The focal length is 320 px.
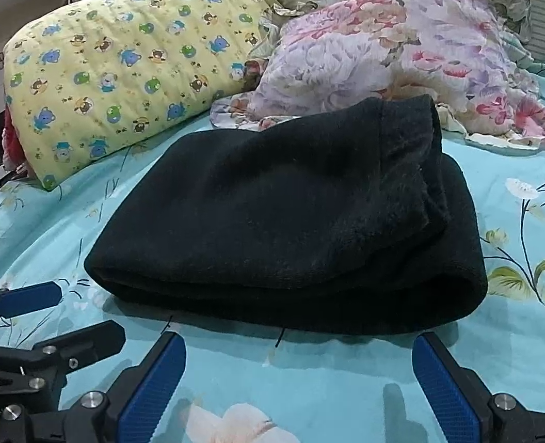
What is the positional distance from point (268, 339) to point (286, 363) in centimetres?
1.9

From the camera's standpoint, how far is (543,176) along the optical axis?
207 millimetres

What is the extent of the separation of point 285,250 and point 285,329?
4.8 cm

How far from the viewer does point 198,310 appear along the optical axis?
0.631ft

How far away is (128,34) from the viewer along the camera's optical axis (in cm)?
42.4

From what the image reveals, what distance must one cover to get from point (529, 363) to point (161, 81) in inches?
21.19

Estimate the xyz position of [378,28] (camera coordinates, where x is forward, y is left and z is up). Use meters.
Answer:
(0.350, -0.133, 0.261)

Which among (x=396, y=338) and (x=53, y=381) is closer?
(x=53, y=381)

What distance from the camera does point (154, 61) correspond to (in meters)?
0.442

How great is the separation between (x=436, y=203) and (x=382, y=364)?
80 millimetres

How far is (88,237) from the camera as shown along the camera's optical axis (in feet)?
1.053

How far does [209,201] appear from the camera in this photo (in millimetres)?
204

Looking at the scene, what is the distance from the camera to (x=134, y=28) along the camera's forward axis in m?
0.428

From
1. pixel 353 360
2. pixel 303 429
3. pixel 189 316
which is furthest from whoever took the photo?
pixel 189 316

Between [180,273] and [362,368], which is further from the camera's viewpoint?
[180,273]

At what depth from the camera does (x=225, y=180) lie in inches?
8.25

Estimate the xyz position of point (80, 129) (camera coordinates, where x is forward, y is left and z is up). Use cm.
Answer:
(39.4, 28.3, 13.9)

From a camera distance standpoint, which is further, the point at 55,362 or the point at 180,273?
the point at 180,273

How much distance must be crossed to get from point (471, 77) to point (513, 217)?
0.197m

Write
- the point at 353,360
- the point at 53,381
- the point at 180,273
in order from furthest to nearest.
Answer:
the point at 180,273, the point at 353,360, the point at 53,381

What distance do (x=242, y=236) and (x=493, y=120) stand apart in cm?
30.5

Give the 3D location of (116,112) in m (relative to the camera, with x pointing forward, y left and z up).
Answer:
(0.422, 0.237, 0.168)

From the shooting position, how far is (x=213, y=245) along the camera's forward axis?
0.561 feet
